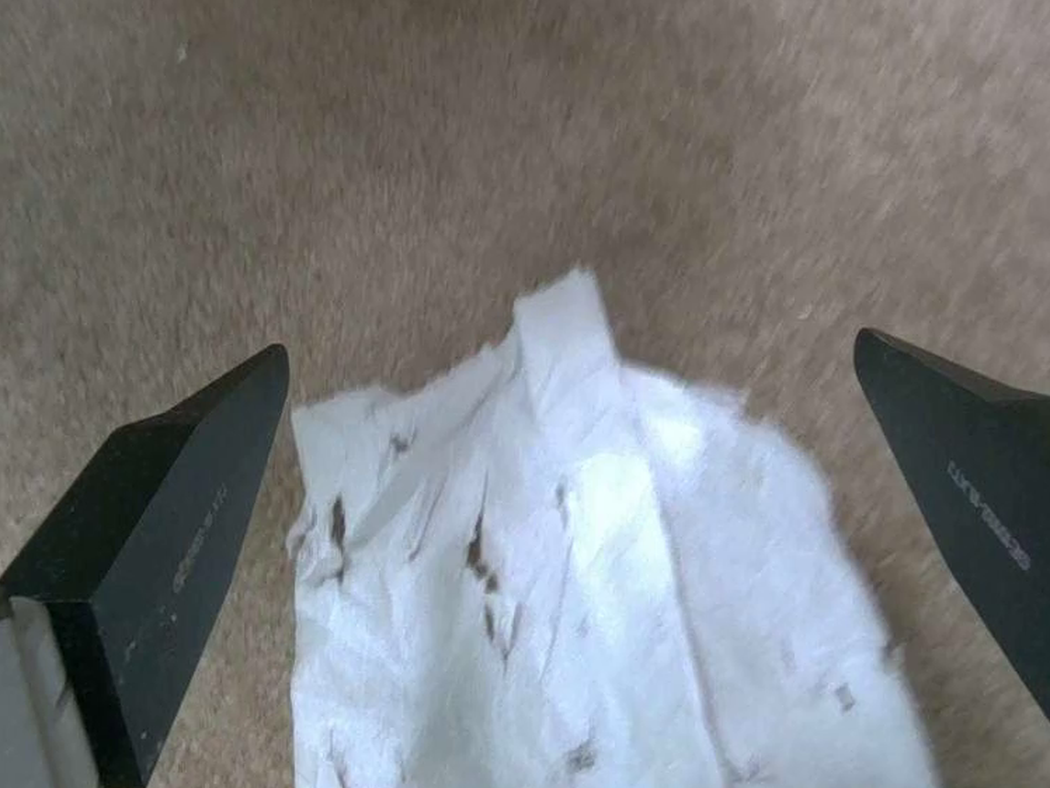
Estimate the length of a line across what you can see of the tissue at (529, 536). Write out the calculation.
True size: about 14.2 cm
Opposite edges: (285, 541), (837, 530)
Size in pixels = sqrt((837 - 285)^2 + (541 - 530)^2) = 552 px
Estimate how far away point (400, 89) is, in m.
0.245
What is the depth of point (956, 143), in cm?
23.0
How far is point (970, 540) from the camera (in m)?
0.094
